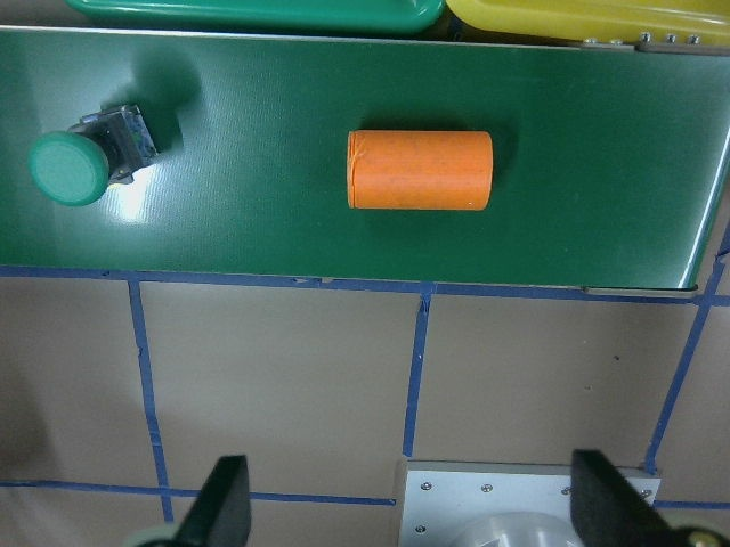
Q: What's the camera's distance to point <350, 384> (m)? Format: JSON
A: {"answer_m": 0.482}
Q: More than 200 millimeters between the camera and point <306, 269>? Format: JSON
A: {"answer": true}
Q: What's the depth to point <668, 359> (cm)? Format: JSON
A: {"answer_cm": 47.0}
